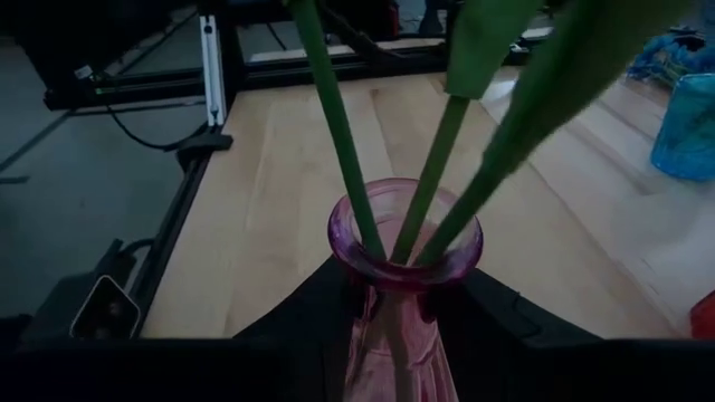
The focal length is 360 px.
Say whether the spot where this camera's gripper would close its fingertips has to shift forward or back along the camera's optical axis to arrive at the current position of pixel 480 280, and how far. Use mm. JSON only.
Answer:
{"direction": "back", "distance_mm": 26}

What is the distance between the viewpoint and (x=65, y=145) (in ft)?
7.059

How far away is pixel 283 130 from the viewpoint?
1.455ft

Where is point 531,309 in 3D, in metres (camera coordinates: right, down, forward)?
(0.033, 0.020, 0.069)

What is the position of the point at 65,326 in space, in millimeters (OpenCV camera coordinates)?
(-149, 62, 182)

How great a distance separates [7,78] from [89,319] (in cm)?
421.7

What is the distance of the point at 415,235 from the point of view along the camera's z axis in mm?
89

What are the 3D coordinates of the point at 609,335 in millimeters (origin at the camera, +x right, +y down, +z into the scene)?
(150, 80, 217)

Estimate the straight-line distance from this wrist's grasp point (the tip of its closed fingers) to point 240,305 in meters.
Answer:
0.177

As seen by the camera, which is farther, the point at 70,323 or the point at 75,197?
the point at 75,197

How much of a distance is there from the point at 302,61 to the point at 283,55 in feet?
0.234

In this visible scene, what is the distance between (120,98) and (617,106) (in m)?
0.687

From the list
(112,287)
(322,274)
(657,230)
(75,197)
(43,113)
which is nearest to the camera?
(322,274)

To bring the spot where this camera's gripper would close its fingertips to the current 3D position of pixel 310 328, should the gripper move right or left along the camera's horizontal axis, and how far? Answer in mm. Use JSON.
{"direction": "left", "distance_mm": 19}

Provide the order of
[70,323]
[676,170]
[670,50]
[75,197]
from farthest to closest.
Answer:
[75,197], [670,50], [676,170], [70,323]

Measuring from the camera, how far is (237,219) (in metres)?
0.321

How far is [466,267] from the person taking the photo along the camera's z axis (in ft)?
0.267

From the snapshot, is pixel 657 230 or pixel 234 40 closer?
pixel 657 230

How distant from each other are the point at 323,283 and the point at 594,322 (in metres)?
0.219

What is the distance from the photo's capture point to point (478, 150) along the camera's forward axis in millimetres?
383

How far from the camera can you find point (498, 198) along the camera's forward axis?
321 mm

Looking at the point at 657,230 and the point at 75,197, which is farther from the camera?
the point at 75,197

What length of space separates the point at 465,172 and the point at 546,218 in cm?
8.7

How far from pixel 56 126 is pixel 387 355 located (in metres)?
3.072

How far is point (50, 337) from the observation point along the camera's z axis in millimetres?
177

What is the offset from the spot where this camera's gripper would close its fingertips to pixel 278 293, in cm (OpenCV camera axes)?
(-6.9, 4.5, 14.7)

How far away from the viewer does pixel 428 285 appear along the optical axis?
7.9 centimetres
